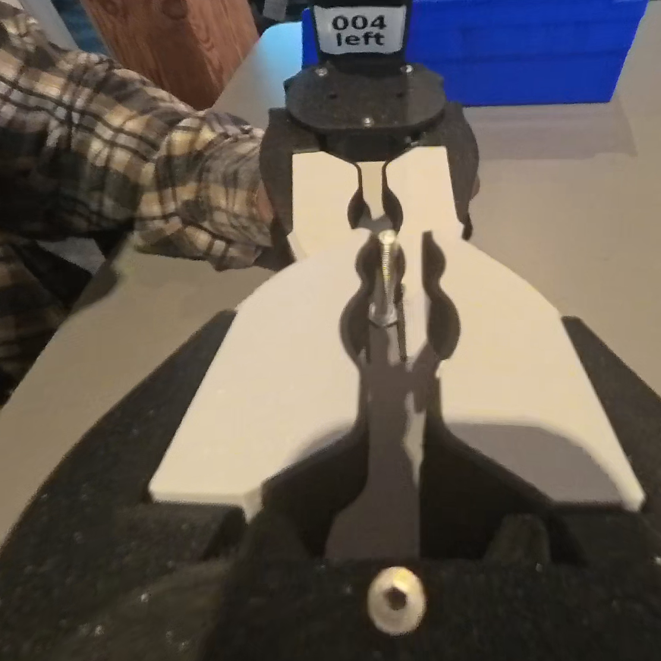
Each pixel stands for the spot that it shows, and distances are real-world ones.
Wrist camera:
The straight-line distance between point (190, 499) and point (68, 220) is 16.5 inches.
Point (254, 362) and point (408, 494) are 7.1 inches apart.
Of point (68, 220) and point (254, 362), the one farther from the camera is point (68, 220).
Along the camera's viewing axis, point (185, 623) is 2.1 inches out.
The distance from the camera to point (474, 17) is 13.5 inches.
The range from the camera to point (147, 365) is 12.8 inches.
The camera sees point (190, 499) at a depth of 2.7 inches.
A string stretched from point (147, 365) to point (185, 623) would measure 11.3 inches.
